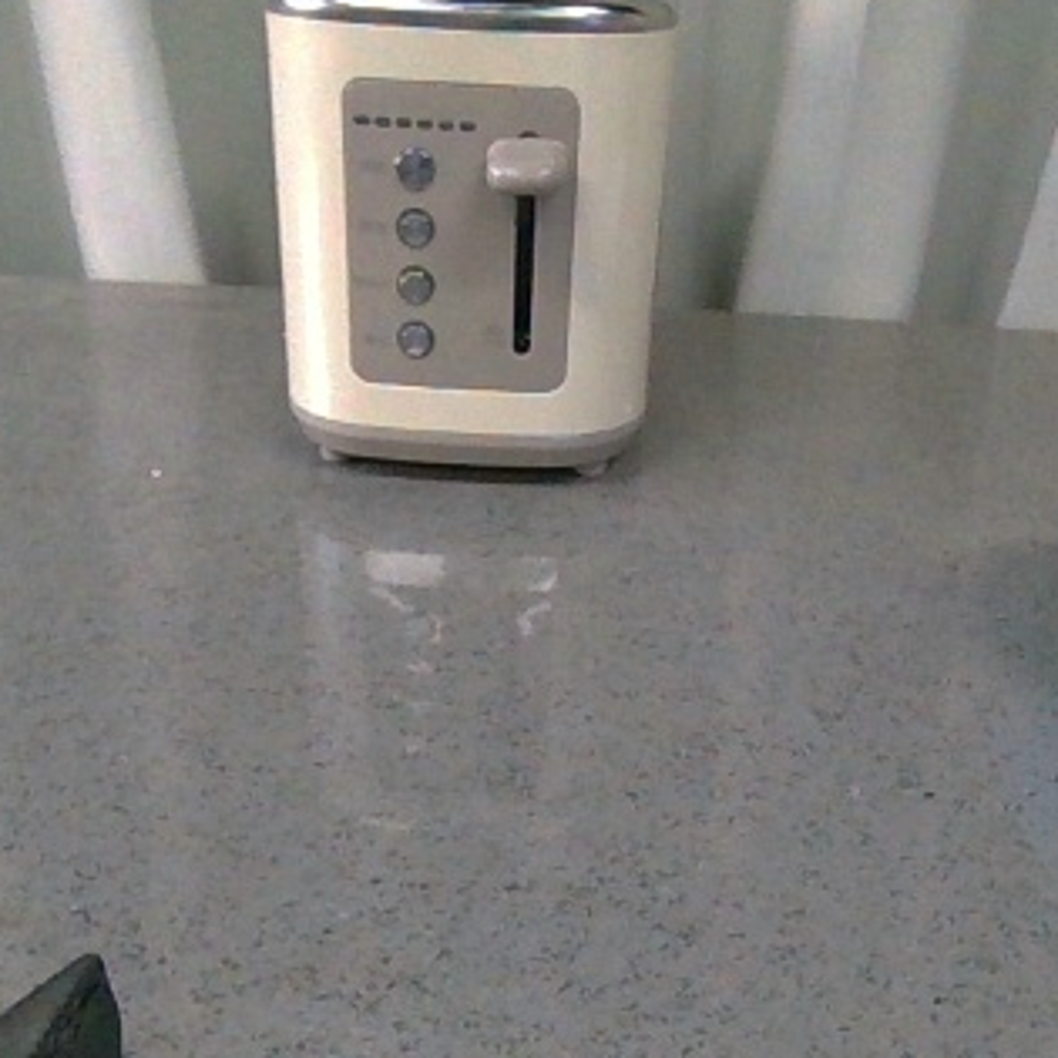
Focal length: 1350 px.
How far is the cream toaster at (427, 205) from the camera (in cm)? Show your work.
True size ≈ 14.0 cm
Opposite edges: (280, 200), (656, 213)
Size in the image = √((656 - 280)² + (213 - 200)²) = 376 px
Depth = focal length · true size / size in the image = 1350 · 14.0 / 376 = 50.3 cm
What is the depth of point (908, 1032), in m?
0.301
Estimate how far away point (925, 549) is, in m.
0.518
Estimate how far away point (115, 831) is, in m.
0.351
